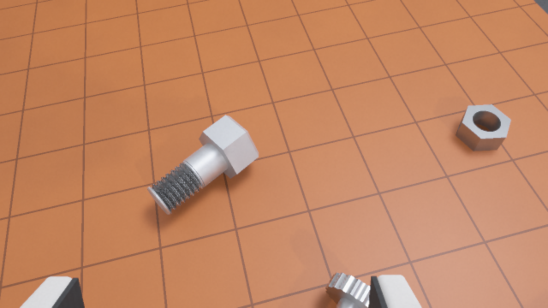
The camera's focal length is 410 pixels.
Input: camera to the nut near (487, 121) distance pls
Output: 263 mm.
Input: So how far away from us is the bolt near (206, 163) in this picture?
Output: Looks like 232 mm.
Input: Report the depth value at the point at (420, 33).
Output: Approximately 320 mm.
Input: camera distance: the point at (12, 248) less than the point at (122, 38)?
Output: yes
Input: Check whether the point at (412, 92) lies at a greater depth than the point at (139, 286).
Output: yes
